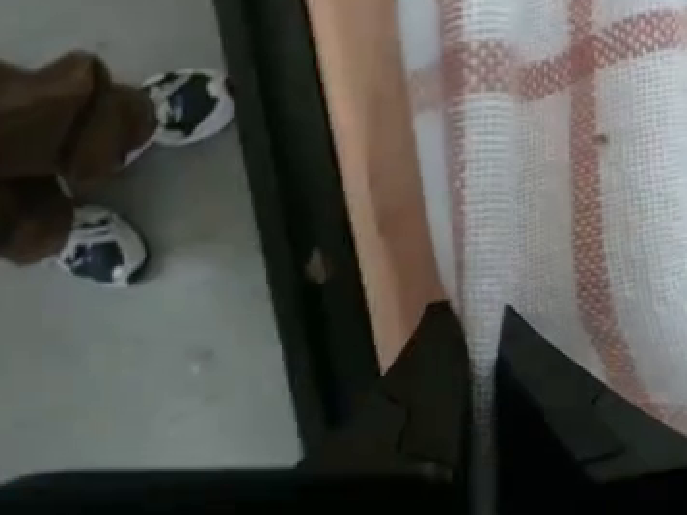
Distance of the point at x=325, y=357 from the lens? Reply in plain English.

Close to 0.140m.

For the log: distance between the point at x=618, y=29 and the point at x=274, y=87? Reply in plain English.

Around 0.073m.

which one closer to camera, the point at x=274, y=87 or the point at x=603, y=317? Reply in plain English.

Closer: the point at x=603, y=317

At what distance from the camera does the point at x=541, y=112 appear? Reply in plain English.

It's roughly 0.115m from the lens.

